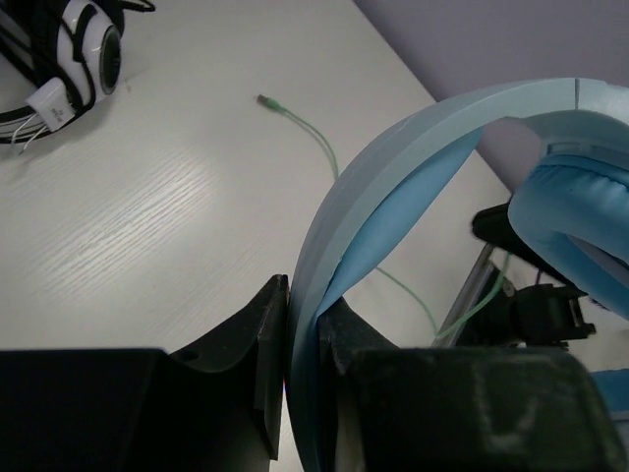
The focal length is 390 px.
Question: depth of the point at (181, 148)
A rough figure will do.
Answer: 446 millimeters.

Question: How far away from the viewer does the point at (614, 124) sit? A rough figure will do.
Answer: 111 millimeters.

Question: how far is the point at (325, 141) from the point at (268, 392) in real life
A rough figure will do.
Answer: 501 millimeters.

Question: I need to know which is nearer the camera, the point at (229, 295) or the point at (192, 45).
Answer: The point at (229, 295).

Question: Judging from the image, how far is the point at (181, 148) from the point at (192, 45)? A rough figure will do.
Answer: 153 millimeters.

